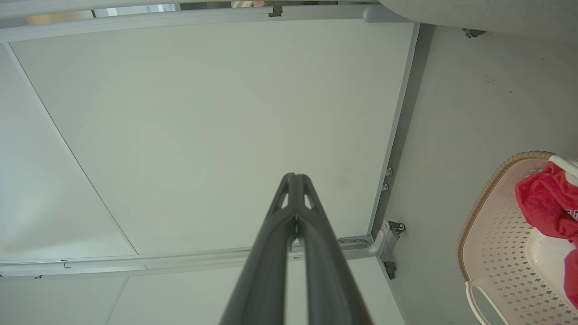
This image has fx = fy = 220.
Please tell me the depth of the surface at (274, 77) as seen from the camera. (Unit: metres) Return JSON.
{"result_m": 0.696}
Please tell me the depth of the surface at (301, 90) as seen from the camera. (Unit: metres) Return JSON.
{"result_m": 0.721}
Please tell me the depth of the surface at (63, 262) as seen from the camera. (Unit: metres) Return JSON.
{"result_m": 1.049}
